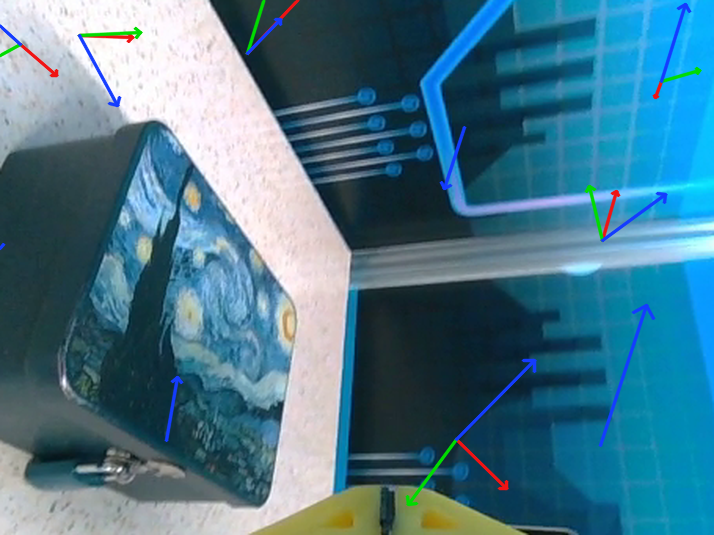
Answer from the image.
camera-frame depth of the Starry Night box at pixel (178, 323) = 266mm
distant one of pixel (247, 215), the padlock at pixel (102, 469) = pixel (247, 215)
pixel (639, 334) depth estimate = 705mm
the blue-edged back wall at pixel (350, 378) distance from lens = 777mm
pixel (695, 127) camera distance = 606mm
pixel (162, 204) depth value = 264mm
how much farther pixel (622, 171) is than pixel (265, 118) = 91mm
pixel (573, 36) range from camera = 530mm
